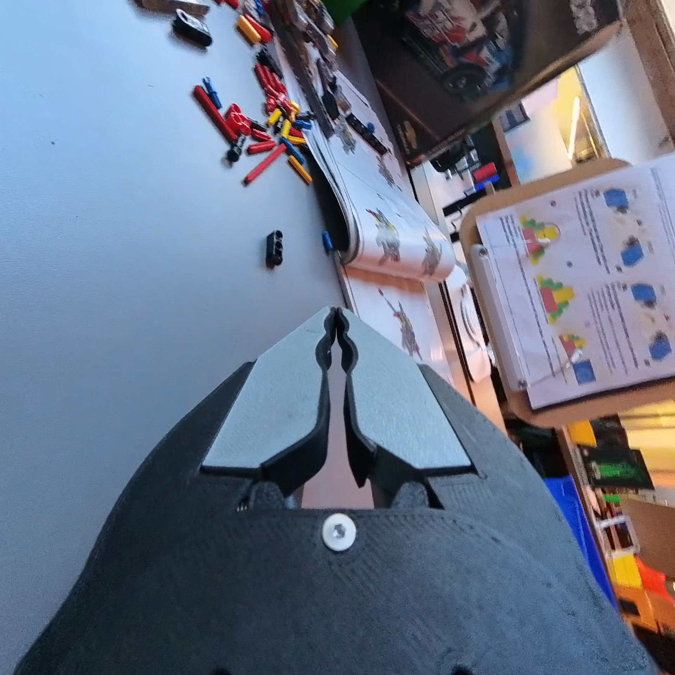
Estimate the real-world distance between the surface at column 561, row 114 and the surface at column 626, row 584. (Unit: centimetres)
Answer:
Somewhere around 643 centimeters.
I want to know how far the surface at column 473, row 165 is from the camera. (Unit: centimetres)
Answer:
It's 476 centimeters away.
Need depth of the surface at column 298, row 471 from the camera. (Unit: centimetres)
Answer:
7 centimeters or so.
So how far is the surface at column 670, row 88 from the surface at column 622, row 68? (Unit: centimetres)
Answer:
Roughly 85 centimeters in a straight line.
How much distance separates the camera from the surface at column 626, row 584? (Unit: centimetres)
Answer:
148 centimeters.
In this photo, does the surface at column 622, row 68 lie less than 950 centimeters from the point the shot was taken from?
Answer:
Yes
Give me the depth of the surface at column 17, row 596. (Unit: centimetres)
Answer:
The depth is 8 centimeters.
